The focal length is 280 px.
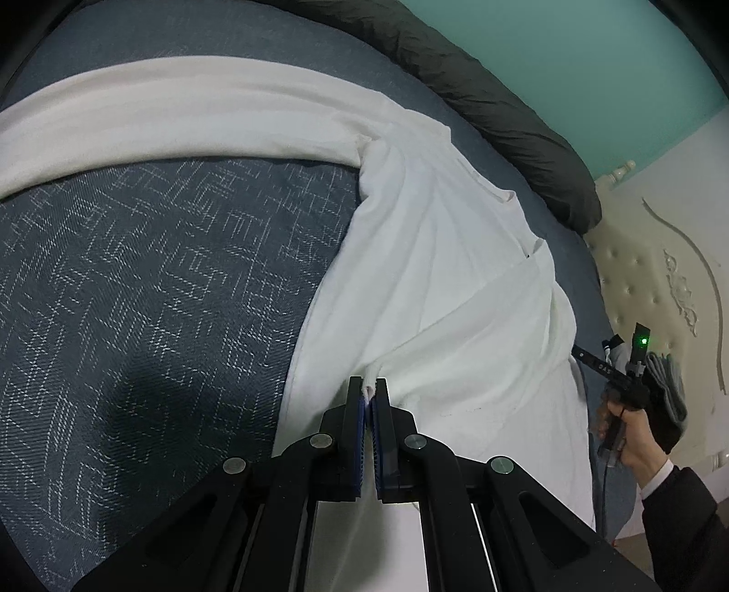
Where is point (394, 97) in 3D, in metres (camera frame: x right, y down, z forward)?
(0.048, -0.358, 0.373)

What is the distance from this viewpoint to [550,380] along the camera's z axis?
27.1cm

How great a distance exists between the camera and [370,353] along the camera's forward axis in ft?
0.47

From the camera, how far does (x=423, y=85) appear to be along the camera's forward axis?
55.8cm

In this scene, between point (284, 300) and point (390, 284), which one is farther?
point (390, 284)

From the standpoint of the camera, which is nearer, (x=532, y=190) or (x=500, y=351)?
(x=500, y=351)

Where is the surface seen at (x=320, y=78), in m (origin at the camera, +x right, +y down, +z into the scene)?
(-0.049, -0.248, 0.223)

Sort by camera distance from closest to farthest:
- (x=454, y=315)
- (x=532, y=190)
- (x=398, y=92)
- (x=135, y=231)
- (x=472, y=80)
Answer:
(x=135, y=231) → (x=454, y=315) → (x=398, y=92) → (x=472, y=80) → (x=532, y=190)

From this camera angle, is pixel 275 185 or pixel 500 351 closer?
pixel 275 185

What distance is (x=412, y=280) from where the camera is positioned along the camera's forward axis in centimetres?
17.7

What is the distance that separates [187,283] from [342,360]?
0.262 ft

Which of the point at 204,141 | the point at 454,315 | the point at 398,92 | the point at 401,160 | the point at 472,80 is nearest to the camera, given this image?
the point at 204,141

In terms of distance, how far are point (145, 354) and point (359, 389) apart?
0.09m

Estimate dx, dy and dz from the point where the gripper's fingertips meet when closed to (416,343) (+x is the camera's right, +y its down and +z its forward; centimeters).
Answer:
(2.9, -1.6, 2.6)

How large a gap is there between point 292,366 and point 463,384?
0.11 meters

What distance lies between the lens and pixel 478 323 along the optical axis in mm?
200

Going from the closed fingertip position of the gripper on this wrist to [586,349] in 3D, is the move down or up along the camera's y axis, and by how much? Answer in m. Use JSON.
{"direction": "down", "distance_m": 0.045}

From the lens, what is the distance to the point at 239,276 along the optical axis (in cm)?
12.1

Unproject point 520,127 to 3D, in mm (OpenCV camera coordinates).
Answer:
(473, -562, 635)

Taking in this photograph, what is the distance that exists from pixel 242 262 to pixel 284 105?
15.1 centimetres

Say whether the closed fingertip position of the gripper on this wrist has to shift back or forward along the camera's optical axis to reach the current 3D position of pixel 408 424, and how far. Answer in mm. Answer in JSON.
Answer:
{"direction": "back", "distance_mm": 37}

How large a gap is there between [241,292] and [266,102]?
0.16m

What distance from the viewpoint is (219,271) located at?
11.5cm

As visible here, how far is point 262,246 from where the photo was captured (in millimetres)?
131

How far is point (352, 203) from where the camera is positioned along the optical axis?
0.18 meters

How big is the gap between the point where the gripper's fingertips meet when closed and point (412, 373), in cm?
3.1

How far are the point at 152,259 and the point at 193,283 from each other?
2.3 centimetres
